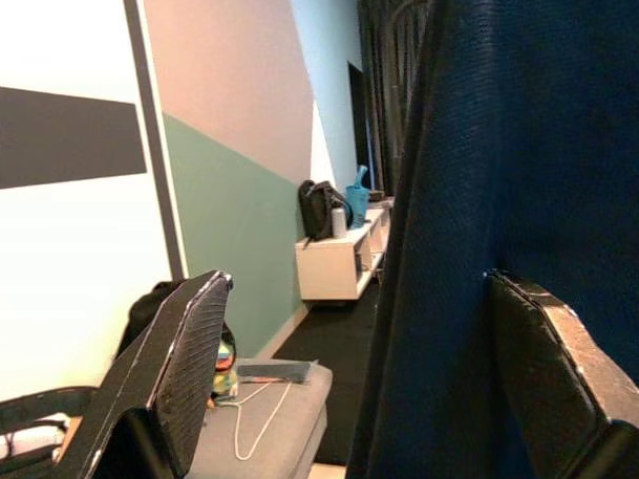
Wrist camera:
When the spot at 132,92 and the spot at 168,351 are compared by camera distance, the farther is the spot at 132,92.
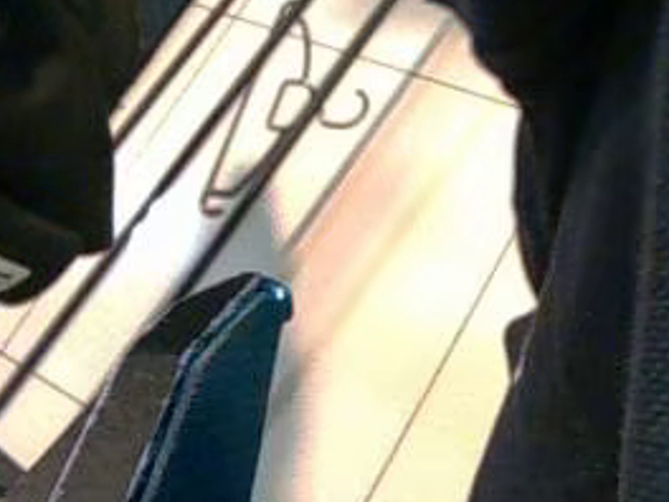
When the spot at 295,219 and the spot at 416,434 are compared by camera distance, the farther is the spot at 295,219.
